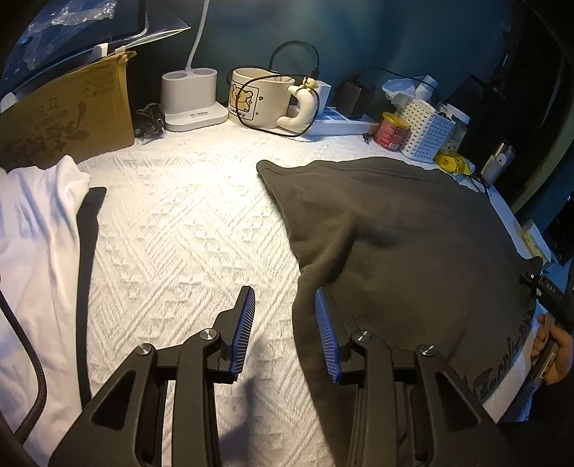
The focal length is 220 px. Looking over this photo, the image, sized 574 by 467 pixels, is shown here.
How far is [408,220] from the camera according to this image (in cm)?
23.4

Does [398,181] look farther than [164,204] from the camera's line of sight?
Yes

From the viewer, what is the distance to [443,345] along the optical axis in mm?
149

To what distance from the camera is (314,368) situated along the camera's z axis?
0.416ft

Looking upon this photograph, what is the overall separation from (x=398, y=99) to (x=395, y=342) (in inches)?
16.24

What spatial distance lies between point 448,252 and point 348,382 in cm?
25.2

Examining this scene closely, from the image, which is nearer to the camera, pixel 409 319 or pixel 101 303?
pixel 101 303

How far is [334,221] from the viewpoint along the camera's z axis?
0.570 feet

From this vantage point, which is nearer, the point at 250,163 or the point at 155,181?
the point at 155,181

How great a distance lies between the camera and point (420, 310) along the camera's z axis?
6.48 inches

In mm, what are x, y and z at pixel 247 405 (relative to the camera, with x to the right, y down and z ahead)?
(-23, 105, 108)

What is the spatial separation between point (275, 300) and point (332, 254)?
0.05 m

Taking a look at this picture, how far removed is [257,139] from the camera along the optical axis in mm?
280

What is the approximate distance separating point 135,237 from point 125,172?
0.317ft

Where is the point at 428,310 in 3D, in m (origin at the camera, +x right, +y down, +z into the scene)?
(0.137, 0.069, 0.170)

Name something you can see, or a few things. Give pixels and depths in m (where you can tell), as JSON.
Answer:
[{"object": "cardboard box", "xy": [69, 111]}, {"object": "white basket", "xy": [427, 129], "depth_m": 0.314}, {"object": "white textured bedcover", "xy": [179, 230], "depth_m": 0.170}, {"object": "red tin", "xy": [393, 131], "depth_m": 0.337}, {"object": "mug", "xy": [258, 96], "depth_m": 0.260}, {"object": "white garment", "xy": [32, 252]}]

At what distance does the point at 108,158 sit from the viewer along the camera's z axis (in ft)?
0.63

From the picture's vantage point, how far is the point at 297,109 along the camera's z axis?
0.960ft
